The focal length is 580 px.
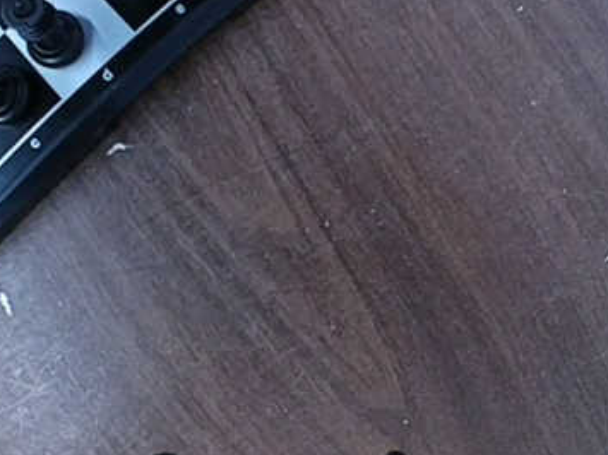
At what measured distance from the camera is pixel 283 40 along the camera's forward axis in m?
0.195

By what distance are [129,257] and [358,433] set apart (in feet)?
0.343

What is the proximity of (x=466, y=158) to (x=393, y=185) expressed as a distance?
3.0 cm

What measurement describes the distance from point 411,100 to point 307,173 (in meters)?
0.047

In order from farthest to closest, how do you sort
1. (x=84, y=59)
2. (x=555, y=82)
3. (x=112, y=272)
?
(x=555, y=82) → (x=112, y=272) → (x=84, y=59)

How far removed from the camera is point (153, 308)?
0.194 meters

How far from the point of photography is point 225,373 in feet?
0.652

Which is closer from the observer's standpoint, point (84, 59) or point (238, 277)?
point (84, 59)

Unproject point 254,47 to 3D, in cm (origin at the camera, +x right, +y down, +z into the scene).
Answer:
(-1.7, -6.2, 19.4)

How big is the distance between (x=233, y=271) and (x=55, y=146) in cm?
7.2

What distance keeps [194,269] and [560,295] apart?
0.141m

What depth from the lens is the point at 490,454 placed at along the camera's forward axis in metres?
0.216

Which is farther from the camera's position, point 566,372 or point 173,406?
point 566,372

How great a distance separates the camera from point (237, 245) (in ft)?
0.646

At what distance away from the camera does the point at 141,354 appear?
0.637 ft

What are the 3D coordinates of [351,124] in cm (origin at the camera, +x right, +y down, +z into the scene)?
(1.7, -3.6, 20.0)

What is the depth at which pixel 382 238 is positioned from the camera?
0.669ft

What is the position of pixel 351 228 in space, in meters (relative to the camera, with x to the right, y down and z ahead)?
(0.017, 0.000, 0.202)

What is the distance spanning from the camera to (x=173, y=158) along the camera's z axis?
0.192m

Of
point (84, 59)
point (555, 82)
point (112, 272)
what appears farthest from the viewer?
point (555, 82)

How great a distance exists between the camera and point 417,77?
7.99 inches

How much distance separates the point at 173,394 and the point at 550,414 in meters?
0.150

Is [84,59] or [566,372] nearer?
[84,59]
